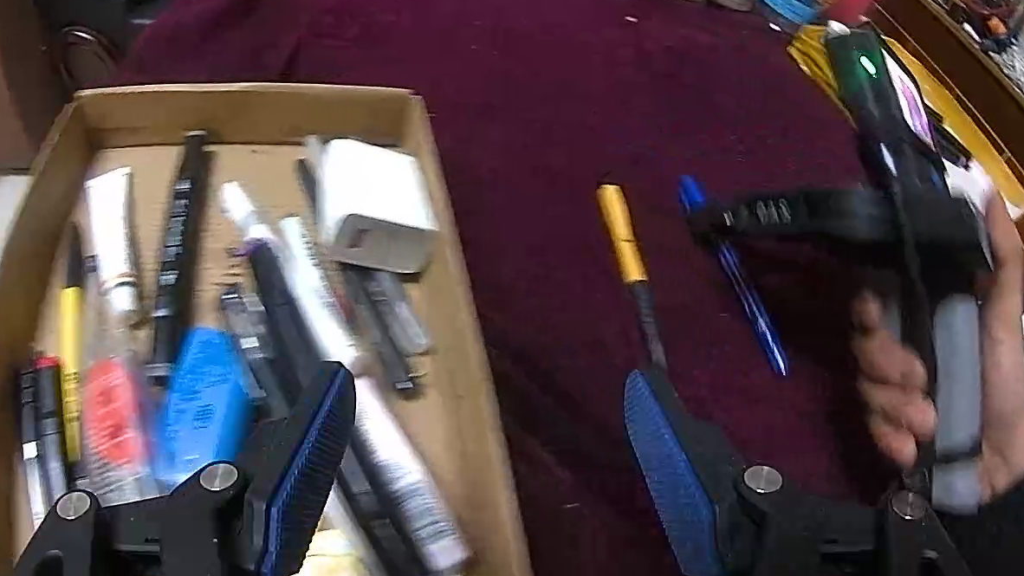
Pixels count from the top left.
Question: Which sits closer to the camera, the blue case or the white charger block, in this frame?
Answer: blue case

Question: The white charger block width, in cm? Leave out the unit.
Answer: 5.4

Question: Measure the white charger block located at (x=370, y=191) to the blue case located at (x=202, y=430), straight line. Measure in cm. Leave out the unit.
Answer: 12.1

